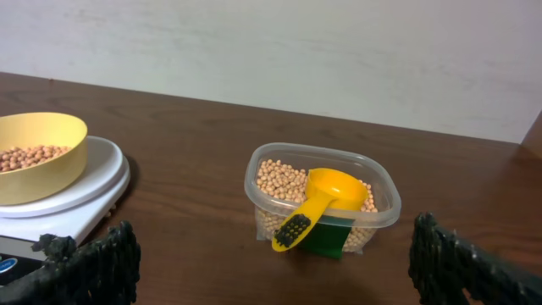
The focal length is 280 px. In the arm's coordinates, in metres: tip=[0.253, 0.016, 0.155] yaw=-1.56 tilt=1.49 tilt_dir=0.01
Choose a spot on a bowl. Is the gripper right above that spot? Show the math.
Bowl: pixel (35, 130)
Where the gripper would land: below the image
Error right in the image ≈ -0.267 m
Error up in the image ≈ 0.219 m
Image right, in the arm's axes = (cos(yaw), sin(yaw)) = (cos(-1.56), sin(-1.56)) = (0.011, -1.000)
Image up, in the arm's axes = (-sin(yaw), cos(yaw)) = (1.000, 0.011)
Move = error right · image right + error up · image up = -0.267 · (0.011, -1.000) + 0.219 · (1.000, 0.011) = (0.216, 0.269) m
New position = tip + move = (0.253, 0.016) + (0.216, 0.269) = (0.469, 0.285) m
Length of the move = √(0.216² + 0.269²) = 0.345 m
Lined up (within 0.02 m)? 0.345 ≥ 0.02, so no
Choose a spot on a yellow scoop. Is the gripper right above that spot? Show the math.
Yellow scoop: pixel (343, 198)
Where the gripper would land: below the image
Error right in the image ≈ 0.081 m
Error up in the image ≈ 0.143 m
Image right, in the arm's axes = (cos(yaw), sin(yaw)) = (cos(-1.56), sin(-1.56)) = (0.011, -1.000)
Image up, in the arm's axes = (-sin(yaw), cos(yaw)) = (1.000, 0.011)
Move = error right · image right + error up · image up = 0.081 · (0.011, -1.000) + 0.143 · (1.000, 0.011) = (0.144, -0.079) m
New position = tip + move = (0.253, 0.016) + (0.144, -0.079) = (0.397, -0.063) m
Length of the move = √(0.144² + (-0.079)²) = 0.164 m
Lined up (within 0.02 m)? 0.164 ≥ 0.02, so no
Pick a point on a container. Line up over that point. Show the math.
Container: pixel (306, 157)
Where the gripper would land: below the image
Error right in the image ≈ 0.055 m
Error up in the image ≈ 0.231 m
Image right, in the arm's axes = (cos(yaw), sin(yaw)) = (cos(-1.56), sin(-1.56)) = (0.011, -1.000)
Image up, in the arm's axes = (-sin(yaw), cos(yaw)) = (1.000, 0.011)
Move = error right · image right + error up · image up = 0.055 · (0.011, -1.000) + 0.231 · (1.000, 0.011) = (0.232, -0.052) m
New position = tip + move = (0.253, 0.016) + (0.232, -0.052) = (0.485, -0.036) m
Length of the move = √(0.232² + (-0.052)²) = 0.238 m
Lined up before moving (within 0.02 m)? 0.238 ≥ 0.02, so no
